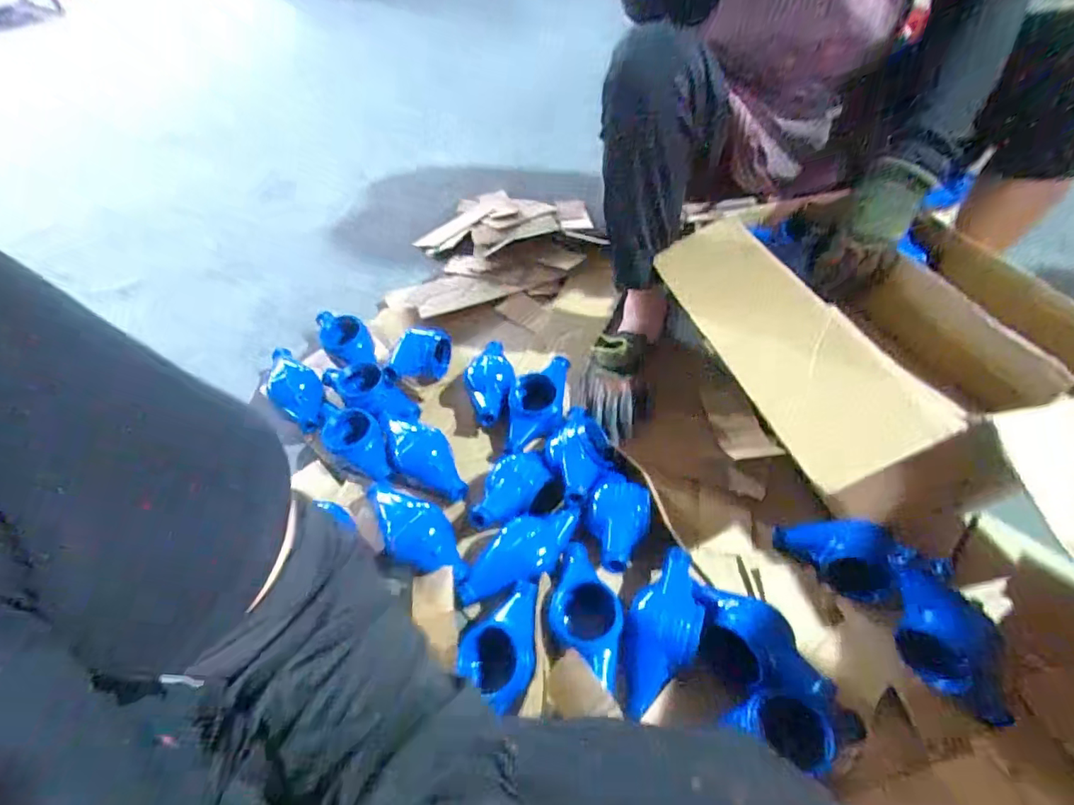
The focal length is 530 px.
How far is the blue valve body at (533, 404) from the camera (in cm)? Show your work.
Opposite edges: (565, 357), (506, 451)
Real span ~ 18.1 cm
Span in the image = sqrt((565 - 506)**2 + (451 - 357)**2) = 111 px
Depth = focal length * real span / span in the image = 530 * 18.1 / 111 = 86.4 cm
